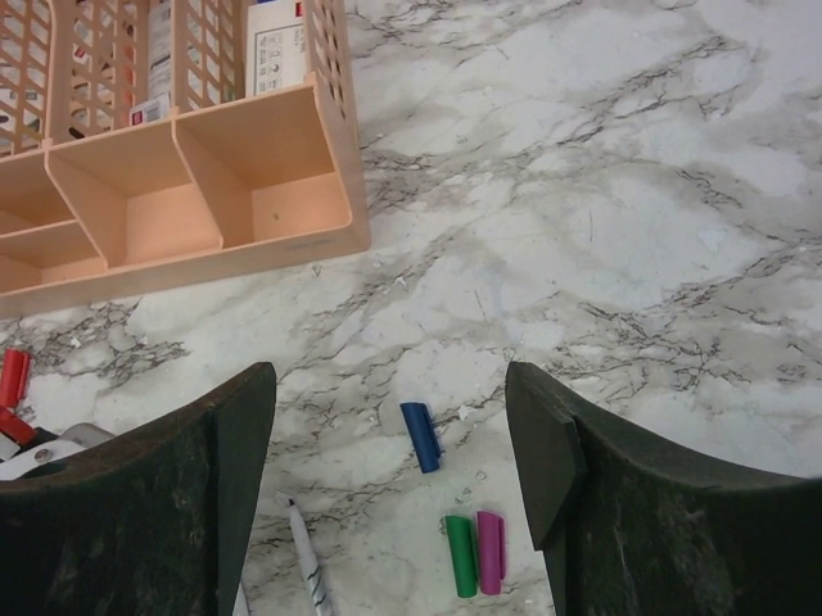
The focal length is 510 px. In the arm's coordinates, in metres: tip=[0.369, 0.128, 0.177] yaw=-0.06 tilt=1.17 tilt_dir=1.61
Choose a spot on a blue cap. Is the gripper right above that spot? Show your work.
Blue cap: at (415, 411)
Where the gripper would land: (455, 413)
Gap right in the picture: about -0.022 m
Gap up in the picture: about 0.002 m
Picture right, in the arm's axes = (cos(yaw), sin(yaw)) = (cos(-0.06), sin(-0.06)) = (0.998, -0.060)
Picture up, in the arm's axes = (-sin(yaw), cos(yaw)) = (0.060, 0.998)
Move = gap right * picture right + gap up * picture up = -0.022 * (0.998, -0.060) + 0.002 * (0.060, 0.998) = (-0.022, 0.003) m
Goal = tip + move = (0.369, 0.128) + (-0.022, 0.003) = (0.347, 0.131) m
Distance to move = sqrt((-0.022)^2 + 0.003^2) = 0.022 m
Lined up (within 0.02 m)? 0.022 >= 0.02, so no
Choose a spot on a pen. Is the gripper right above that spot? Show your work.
Pen: at (312, 574)
Where the gripper would land: (455, 413)
Gap right in the picture: about -0.083 m
Gap up in the picture: about -0.088 m
Picture right, in the arm's axes = (cos(yaw), sin(yaw)) = (cos(-0.06), sin(-0.06)) = (0.998, -0.060)
Picture up, in the arm's axes = (-sin(yaw), cos(yaw)) = (0.060, 0.998)
Move = gap right * picture right + gap up * picture up = -0.083 * (0.998, -0.060) + (-0.088) * (0.060, 0.998) = (-0.088, -0.083) m
Goal = tip + move = (0.369, 0.128) + (-0.088, -0.083) = (0.281, 0.045) m
Distance to move = sqrt((-0.088)^2 + (-0.083)^2) = 0.121 m
Lined up (within 0.02 m)? 0.121 >= 0.02, so no
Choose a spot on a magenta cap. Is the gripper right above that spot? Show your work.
Magenta cap: at (489, 522)
Where the gripper would land: (455, 413)
Gap right in the picture: about 0.018 m
Gap up in the picture: about -0.060 m
Picture right, in the arm's axes = (cos(yaw), sin(yaw)) = (cos(-0.06), sin(-0.06)) = (0.998, -0.060)
Picture up, in the arm's axes = (-sin(yaw), cos(yaw)) = (0.060, 0.998)
Move = gap right * picture right + gap up * picture up = 0.018 * (0.998, -0.060) + (-0.060) * (0.060, 0.998) = (0.014, -0.061) m
Goal = tip + move = (0.369, 0.128) + (0.014, -0.061) = (0.383, 0.067) m
Distance to move = sqrt(0.014^2 + (-0.061)^2) = 0.063 m
Lined up (within 0.02 m)? 0.063 >= 0.02, so no
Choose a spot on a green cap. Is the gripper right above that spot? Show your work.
Green cap: at (460, 526)
Where the gripper would land: (455, 413)
Gap right in the picture: about 0.002 m
Gap up in the picture: about -0.061 m
Picture right, in the arm's axes = (cos(yaw), sin(yaw)) = (cos(-0.06), sin(-0.06)) = (0.998, -0.060)
Picture up, in the arm's axes = (-sin(yaw), cos(yaw)) = (0.060, 0.998)
Move = gap right * picture right + gap up * picture up = 0.002 * (0.998, -0.060) + (-0.061) * (0.060, 0.998) = (-0.002, -0.061) m
Goal = tip + move = (0.369, 0.128) + (-0.002, -0.061) = (0.367, 0.067) m
Distance to move = sqrt((-0.002)^2 + (-0.061)^2) = 0.061 m
Lined up (within 0.02 m)? 0.061 >= 0.02, so no
